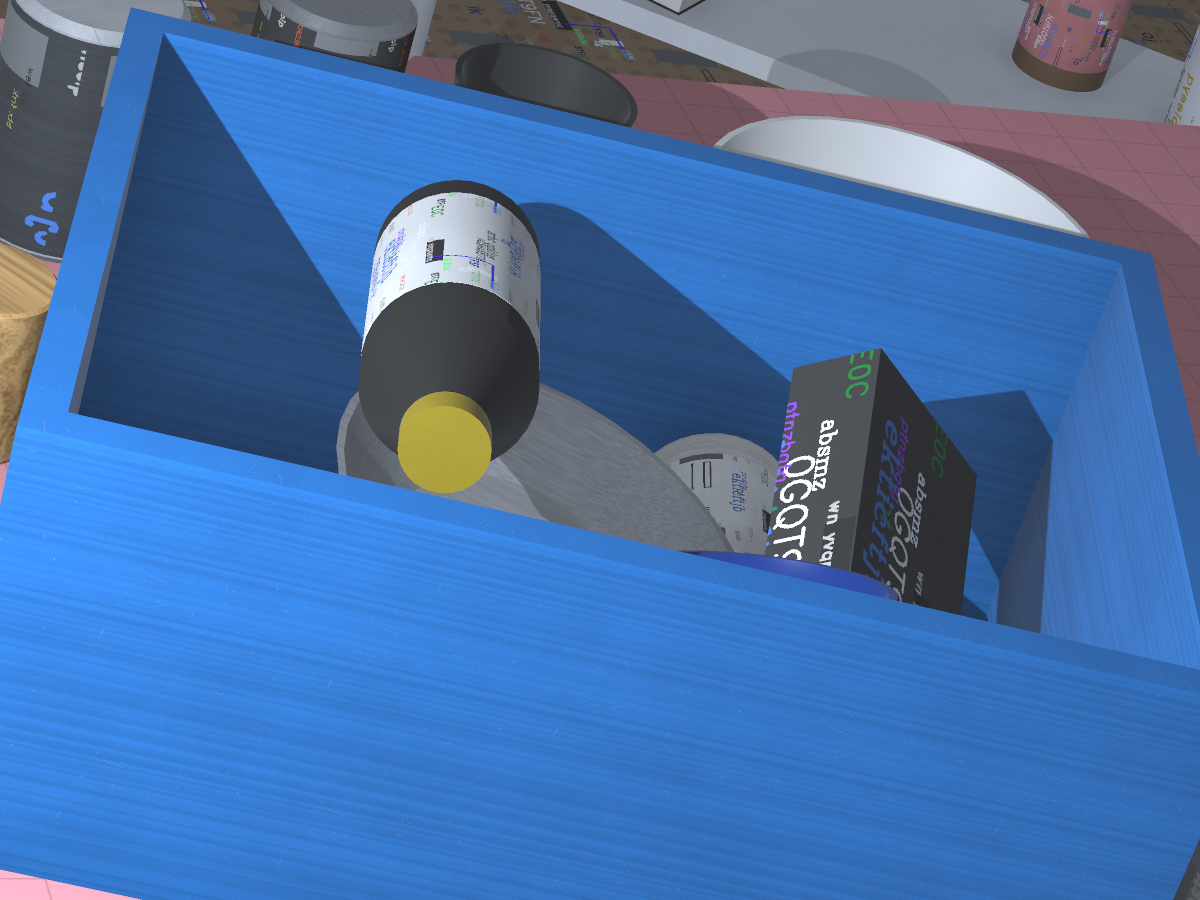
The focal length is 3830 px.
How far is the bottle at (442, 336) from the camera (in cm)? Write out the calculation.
Physical size ≈ 6.0 cm
Edges: (363, 336), (539, 336)
Size in the image = 539 − 363 = 176 px
Depth = focal length × physical size ÷ size in the image = 3830 × 6.0 ÷ 176 = 130.6 cm
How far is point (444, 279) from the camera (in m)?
1.284
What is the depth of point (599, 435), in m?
1.409
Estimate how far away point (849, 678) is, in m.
1.214
